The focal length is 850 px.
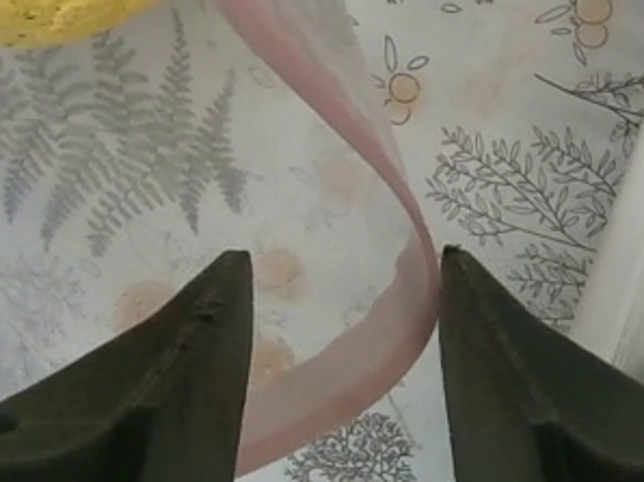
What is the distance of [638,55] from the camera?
0.761 feet

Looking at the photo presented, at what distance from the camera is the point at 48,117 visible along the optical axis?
0.310 meters

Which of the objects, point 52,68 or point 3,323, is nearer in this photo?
point 52,68

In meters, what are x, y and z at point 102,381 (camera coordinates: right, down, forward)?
(-0.022, 0.014, 0.090)

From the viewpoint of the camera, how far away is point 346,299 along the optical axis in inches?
11.50

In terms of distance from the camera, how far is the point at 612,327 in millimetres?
171

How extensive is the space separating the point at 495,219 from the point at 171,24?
0.407 ft

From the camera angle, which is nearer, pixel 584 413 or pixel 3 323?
pixel 584 413

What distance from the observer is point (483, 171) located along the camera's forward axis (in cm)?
26.0

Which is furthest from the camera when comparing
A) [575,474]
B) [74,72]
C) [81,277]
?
[81,277]

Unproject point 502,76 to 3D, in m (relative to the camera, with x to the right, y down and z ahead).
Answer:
(0.054, -0.049, 0.248)

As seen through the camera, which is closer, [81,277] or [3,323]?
[81,277]

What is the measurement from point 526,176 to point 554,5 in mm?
52

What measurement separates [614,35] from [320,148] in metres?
0.097

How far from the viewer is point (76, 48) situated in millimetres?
296

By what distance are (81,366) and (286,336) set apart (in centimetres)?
21.2

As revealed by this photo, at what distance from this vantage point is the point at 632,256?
16.5cm

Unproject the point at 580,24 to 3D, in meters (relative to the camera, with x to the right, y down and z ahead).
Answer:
(0.074, -0.061, 0.234)

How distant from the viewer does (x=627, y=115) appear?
23.9 centimetres

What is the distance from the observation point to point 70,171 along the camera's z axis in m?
0.315

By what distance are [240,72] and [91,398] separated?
0.671 ft

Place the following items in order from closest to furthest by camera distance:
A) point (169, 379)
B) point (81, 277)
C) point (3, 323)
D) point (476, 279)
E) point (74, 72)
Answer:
point (169, 379) → point (476, 279) → point (74, 72) → point (81, 277) → point (3, 323)

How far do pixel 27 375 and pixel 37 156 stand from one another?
0.314 feet
